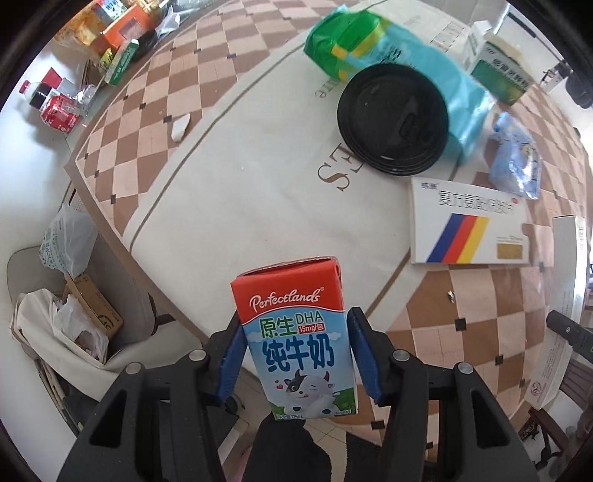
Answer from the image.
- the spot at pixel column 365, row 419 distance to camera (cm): 16.1
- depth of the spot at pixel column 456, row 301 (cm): 16.1
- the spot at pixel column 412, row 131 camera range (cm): 15.1
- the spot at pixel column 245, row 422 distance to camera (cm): 86.7
